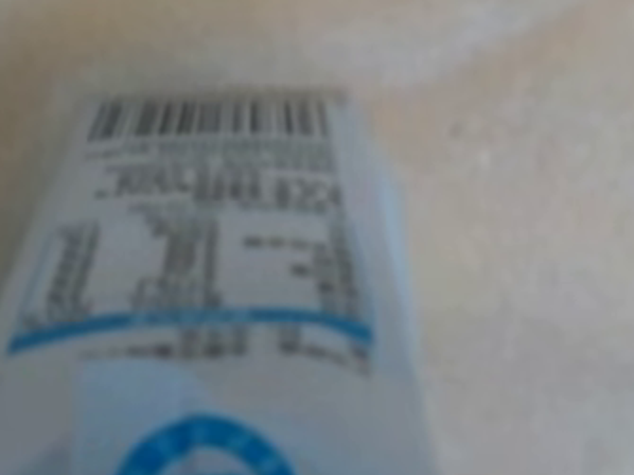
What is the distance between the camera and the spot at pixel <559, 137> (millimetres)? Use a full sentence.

From the lens, the spot at pixel <559, 137> is about 168 millimeters away.

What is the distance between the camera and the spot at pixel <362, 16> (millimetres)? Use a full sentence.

From the lens, the spot at pixel <362, 16> is about 161 millimeters away.

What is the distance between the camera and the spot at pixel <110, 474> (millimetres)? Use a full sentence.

From the lens, the spot at pixel <110, 474> is about 78 millimeters away.

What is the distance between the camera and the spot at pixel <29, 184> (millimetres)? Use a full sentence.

From the lens, the spot at pixel <29, 184> is about 170 millimeters away.

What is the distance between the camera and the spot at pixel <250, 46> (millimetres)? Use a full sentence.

From the lens, the spot at pixel <250, 46> is about 162 millimeters away.

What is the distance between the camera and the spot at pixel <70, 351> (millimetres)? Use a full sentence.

From the lens, the spot at pixel <70, 351> is about 92 millimeters away.

